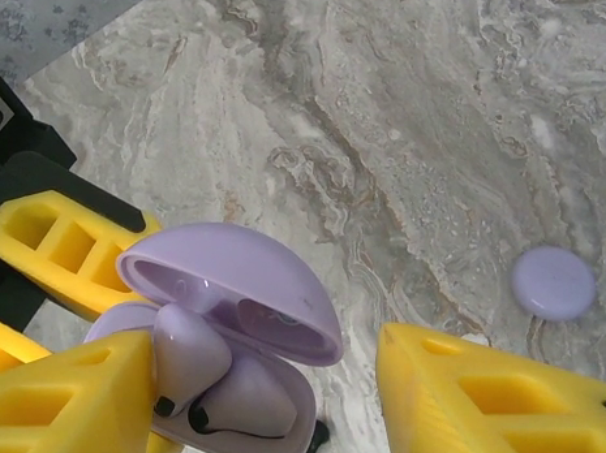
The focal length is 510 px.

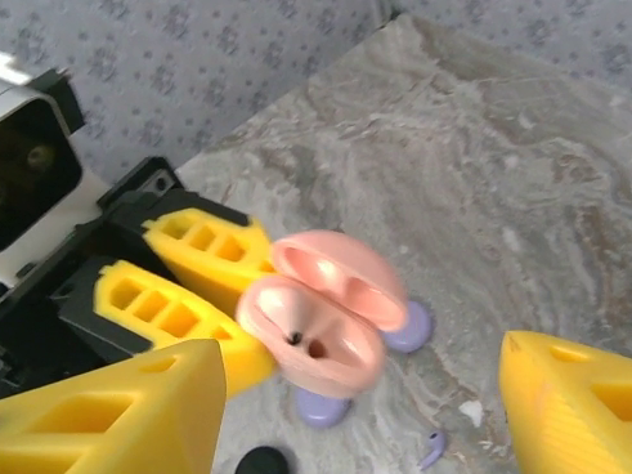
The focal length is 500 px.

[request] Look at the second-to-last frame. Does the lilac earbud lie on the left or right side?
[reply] left
